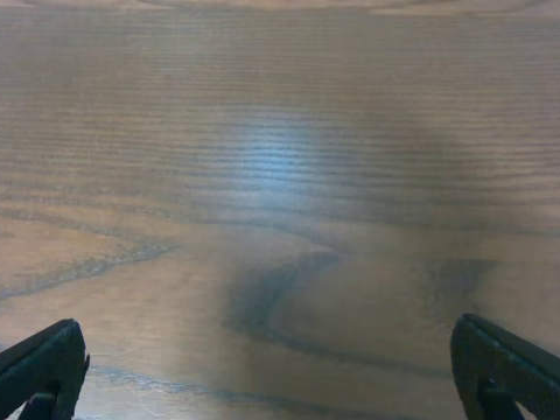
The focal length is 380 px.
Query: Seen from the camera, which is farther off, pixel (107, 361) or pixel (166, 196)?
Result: pixel (166, 196)
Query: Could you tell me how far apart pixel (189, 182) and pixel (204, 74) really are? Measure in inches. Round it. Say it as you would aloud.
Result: three inches
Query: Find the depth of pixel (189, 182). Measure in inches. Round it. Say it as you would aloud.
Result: eight inches
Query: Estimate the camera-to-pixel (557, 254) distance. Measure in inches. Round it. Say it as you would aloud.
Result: eight inches
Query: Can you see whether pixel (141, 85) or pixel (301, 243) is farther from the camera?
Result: pixel (141, 85)
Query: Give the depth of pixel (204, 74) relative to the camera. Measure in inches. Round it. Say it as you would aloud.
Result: nine inches
